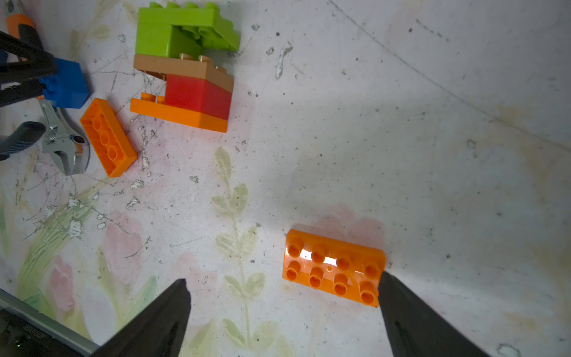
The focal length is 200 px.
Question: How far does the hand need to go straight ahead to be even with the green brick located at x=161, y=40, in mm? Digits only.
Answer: 94

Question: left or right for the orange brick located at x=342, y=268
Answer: right

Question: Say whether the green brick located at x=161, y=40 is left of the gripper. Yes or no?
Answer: yes

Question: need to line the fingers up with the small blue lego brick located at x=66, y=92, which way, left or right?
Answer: left

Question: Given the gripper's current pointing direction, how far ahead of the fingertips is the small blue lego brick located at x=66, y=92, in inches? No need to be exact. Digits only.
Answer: 5

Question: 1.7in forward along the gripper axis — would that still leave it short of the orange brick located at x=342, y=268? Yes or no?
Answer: no

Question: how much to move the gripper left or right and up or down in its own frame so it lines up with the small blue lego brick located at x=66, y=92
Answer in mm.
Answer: left by 209 / up by 68

